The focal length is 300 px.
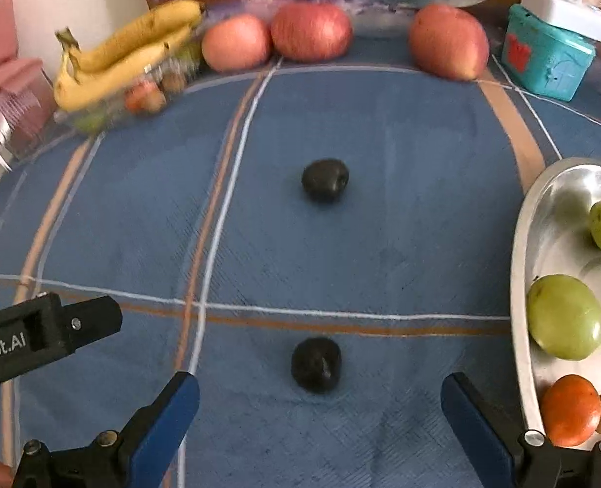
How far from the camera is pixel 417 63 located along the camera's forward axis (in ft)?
0.74

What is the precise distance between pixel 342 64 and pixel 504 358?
0.27 metres

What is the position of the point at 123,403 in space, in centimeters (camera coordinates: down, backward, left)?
(8.9, -13.8, 10.8)

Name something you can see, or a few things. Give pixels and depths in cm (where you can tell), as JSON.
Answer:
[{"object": "steel oval tray", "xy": [533, 228], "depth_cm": 11.9}, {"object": "teal box", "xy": [548, 59]}]

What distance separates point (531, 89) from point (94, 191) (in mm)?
430

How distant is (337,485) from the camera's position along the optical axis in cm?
10.3

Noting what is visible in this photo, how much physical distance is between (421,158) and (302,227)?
87 millimetres

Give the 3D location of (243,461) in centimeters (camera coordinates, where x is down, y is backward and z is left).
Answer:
(10.3, -11.5, 3.0)

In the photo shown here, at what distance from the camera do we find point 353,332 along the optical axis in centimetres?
13.7

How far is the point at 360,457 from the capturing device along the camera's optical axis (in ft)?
0.35

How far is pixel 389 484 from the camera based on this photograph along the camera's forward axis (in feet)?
0.32

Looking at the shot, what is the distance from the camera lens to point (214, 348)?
0.14 m

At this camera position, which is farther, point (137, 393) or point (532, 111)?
point (532, 111)

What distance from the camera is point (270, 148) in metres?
0.20

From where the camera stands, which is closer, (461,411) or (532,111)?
(461,411)

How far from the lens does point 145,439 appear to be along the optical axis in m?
0.06

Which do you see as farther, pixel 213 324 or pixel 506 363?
pixel 213 324

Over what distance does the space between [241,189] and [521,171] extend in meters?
0.18
